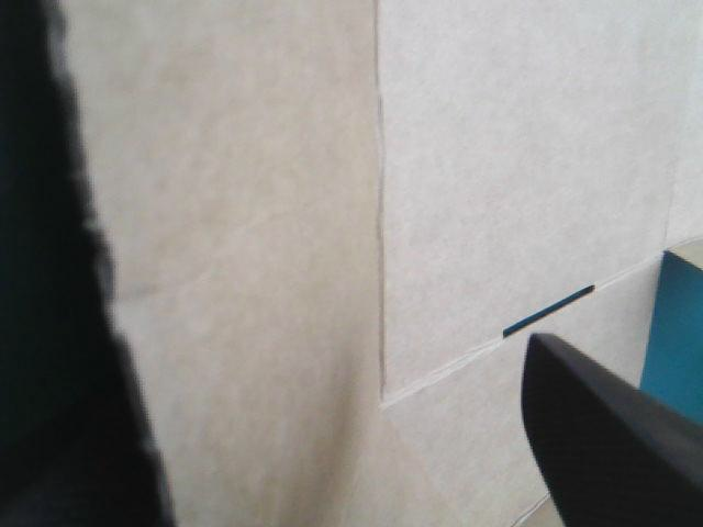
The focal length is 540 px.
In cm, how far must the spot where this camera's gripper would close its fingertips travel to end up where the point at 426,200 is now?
7.5

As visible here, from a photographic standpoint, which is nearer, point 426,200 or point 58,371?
point 58,371

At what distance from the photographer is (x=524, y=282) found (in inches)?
8.76

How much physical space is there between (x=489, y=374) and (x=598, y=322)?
0.08m

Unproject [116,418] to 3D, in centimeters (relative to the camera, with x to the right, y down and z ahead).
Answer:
(-3.7, 3.0, 8.9)

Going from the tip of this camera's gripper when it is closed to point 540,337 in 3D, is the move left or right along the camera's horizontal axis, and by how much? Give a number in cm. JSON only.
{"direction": "right", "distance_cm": 3.9}

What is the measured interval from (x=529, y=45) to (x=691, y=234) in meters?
0.19

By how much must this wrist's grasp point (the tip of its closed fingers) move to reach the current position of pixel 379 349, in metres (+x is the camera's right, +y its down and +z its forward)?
(0.009, 0.006, 0.060)

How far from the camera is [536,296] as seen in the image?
0.23 m

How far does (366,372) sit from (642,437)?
0.355 ft

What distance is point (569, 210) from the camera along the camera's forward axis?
227 millimetres

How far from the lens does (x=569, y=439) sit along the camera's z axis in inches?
3.88

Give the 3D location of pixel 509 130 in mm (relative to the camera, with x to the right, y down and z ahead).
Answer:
(56, -37, 189)

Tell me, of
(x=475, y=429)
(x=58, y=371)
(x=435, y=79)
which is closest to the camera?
(x=58, y=371)

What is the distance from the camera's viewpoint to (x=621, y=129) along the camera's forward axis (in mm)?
230

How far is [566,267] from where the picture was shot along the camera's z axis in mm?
238

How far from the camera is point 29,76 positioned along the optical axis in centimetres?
9.3

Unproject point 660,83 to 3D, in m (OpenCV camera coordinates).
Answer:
(0.136, -0.066, 0.239)

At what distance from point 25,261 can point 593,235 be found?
0.728 feet

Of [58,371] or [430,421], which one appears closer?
[58,371]

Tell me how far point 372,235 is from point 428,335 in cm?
5.3

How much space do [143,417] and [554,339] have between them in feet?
0.27

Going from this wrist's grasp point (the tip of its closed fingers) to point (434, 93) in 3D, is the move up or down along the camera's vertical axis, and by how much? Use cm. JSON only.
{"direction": "up", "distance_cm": 7.5}

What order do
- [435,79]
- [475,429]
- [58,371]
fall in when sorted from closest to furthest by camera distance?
[58,371]
[435,79]
[475,429]

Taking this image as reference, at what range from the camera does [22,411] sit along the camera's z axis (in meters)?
0.11

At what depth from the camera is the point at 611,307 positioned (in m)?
0.27
